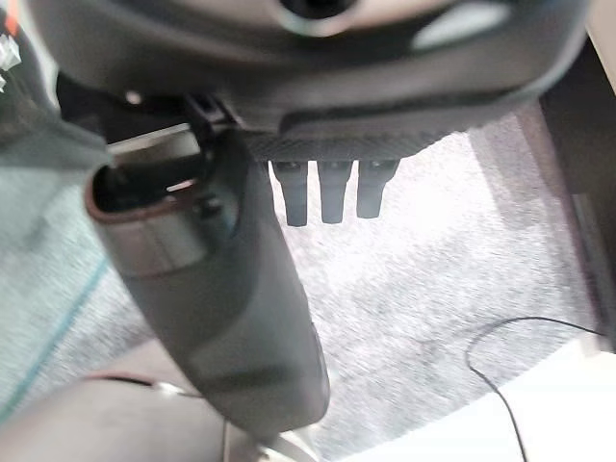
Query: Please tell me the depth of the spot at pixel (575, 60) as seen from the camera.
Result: 533 millimetres or so.
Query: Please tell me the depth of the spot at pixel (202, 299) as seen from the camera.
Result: 67 millimetres or so.
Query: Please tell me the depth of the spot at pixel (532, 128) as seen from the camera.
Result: 653 millimetres or so.
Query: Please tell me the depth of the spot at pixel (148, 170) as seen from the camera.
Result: 61 millimetres or so.
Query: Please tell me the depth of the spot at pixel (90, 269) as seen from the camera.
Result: 558 millimetres or so.
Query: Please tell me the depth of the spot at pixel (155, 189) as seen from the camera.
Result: 62 millimetres or so.
